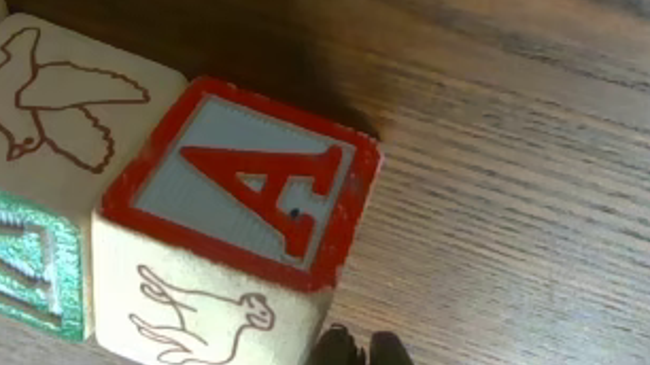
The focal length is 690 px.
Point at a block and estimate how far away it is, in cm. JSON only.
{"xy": [228, 213], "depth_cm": 8.2}
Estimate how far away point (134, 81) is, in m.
0.10
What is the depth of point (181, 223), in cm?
8.0
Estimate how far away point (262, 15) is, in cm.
9.2
